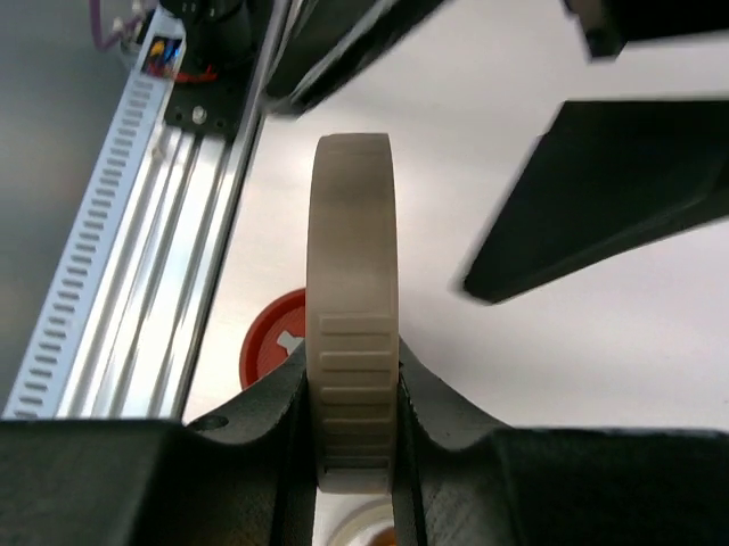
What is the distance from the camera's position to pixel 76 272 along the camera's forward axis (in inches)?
14.99

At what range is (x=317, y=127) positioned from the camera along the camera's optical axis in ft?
1.443

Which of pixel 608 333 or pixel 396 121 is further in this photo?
pixel 396 121

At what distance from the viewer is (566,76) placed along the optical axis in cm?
48.0

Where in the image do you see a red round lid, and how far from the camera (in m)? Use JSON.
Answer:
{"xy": [271, 341], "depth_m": 0.323}

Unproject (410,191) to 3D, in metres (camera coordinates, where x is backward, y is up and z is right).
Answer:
(-0.428, 0.082, 0.044)

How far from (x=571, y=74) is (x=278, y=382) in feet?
1.691

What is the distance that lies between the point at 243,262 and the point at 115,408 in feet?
0.514

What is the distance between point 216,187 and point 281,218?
6.8cm

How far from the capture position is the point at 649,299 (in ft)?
1.363

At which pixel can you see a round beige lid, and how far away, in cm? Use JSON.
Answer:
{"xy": [353, 262], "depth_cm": 10.0}

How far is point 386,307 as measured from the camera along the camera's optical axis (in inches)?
3.84

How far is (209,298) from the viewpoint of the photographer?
38.7 centimetres

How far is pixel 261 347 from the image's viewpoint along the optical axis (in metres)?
0.322

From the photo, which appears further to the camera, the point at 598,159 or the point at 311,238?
the point at 598,159

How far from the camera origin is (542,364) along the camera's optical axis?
391mm

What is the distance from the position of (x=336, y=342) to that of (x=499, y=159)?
0.398 metres

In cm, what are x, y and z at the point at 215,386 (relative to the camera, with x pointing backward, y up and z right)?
(-36.7, -9.0, -12.2)

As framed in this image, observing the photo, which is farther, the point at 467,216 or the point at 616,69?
the point at 616,69
